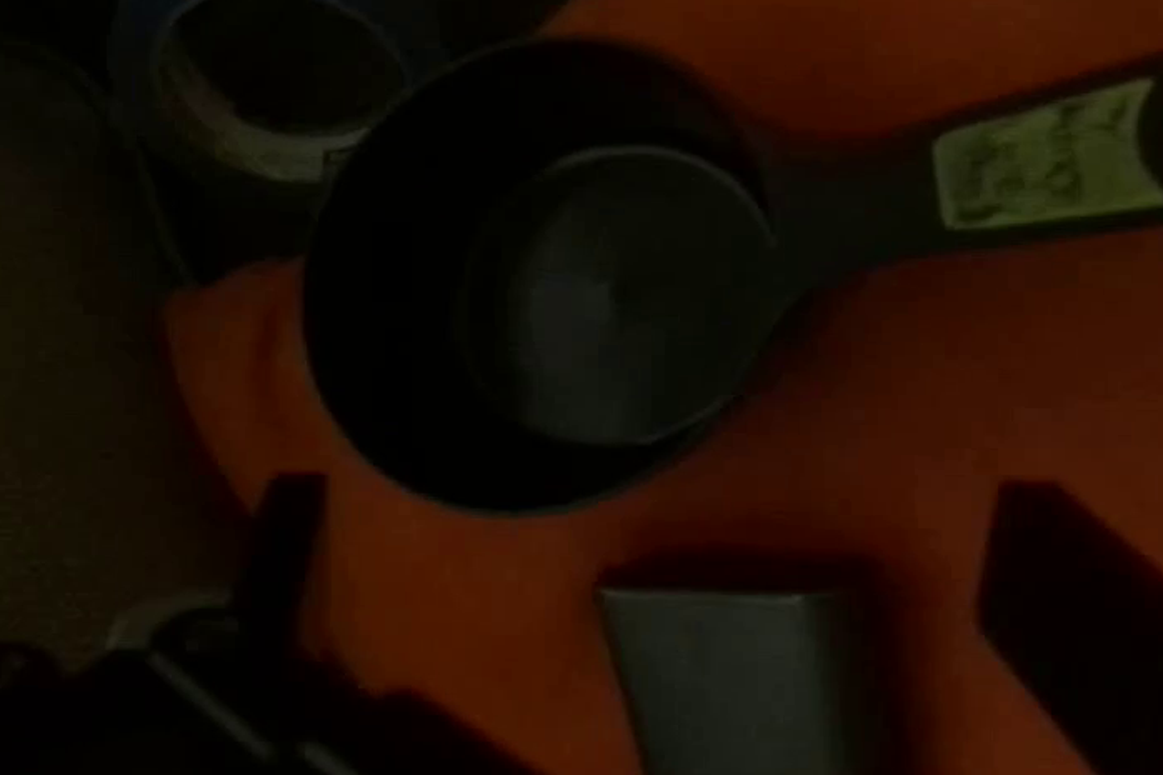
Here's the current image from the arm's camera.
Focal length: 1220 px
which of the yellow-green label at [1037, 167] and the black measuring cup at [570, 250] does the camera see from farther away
the black measuring cup
